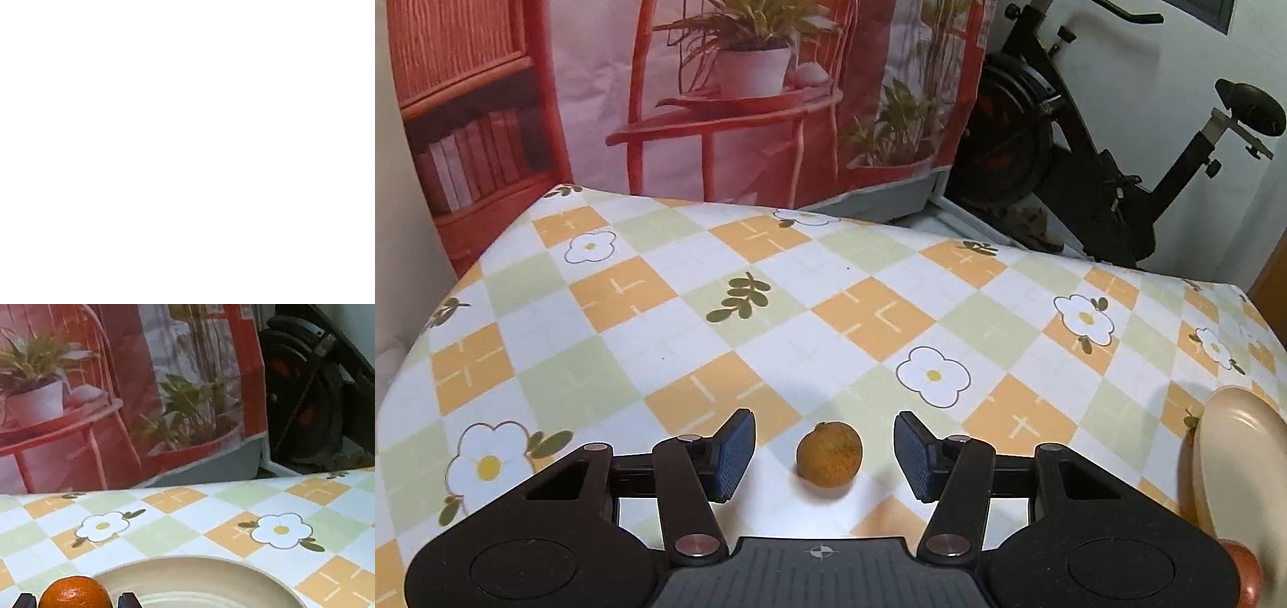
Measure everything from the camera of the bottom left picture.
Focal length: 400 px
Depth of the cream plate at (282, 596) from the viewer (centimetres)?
around 23.8 cm

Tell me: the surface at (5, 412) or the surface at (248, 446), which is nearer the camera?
the surface at (5, 412)

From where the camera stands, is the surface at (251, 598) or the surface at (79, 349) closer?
the surface at (251, 598)

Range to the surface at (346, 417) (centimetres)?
around 119.3 cm

